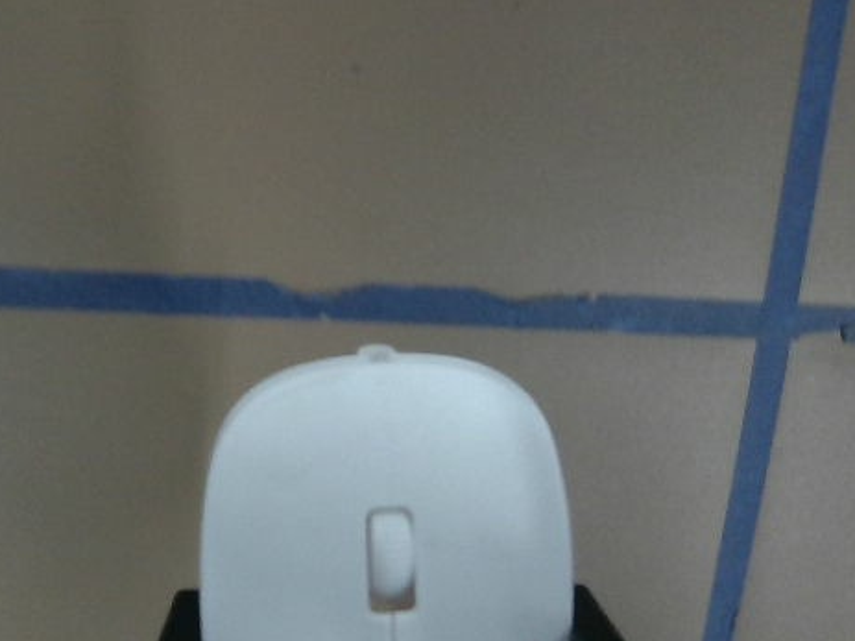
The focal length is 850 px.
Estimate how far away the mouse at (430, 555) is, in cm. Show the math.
Actual span: about 5.8 cm
Endpoints: (202, 555), (571, 555)
Apparent span = 571 - 202 = 369 px
Distance from the camera = focal length * actual span / apparent span = 850 * 5.8 / 369 = 13.4 cm
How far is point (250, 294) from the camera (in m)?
0.21
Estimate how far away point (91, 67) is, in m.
0.19
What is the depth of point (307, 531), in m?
0.13
